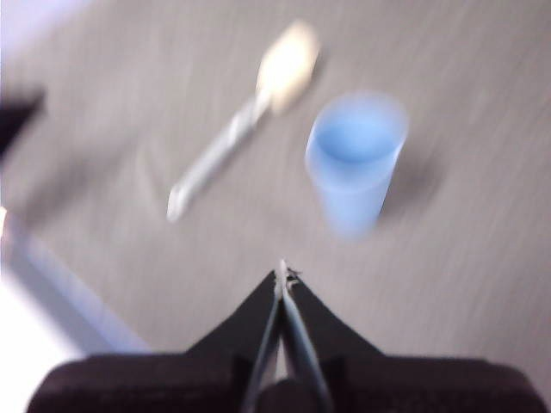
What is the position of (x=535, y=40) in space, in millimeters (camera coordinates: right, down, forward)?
(344, -223, 526)

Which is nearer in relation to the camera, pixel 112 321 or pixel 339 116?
pixel 339 116

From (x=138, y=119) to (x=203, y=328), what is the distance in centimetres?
34.1

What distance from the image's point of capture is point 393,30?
1.930 ft

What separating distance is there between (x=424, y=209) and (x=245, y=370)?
0.38 m

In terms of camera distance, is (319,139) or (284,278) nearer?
(284,278)

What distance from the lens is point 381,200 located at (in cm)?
38.3

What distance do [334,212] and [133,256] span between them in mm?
236

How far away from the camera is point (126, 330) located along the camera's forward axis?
402mm

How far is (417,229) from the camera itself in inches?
16.01

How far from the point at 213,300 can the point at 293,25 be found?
1.519 feet

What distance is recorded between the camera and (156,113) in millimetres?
577

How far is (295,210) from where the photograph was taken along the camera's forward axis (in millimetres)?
445

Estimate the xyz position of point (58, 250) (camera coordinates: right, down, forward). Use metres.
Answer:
(-0.269, 0.055, 0.470)

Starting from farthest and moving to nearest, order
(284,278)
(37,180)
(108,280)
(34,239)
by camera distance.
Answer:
(37,180) > (34,239) > (108,280) > (284,278)

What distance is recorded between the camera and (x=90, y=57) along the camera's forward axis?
683 mm

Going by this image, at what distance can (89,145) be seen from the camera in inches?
22.13
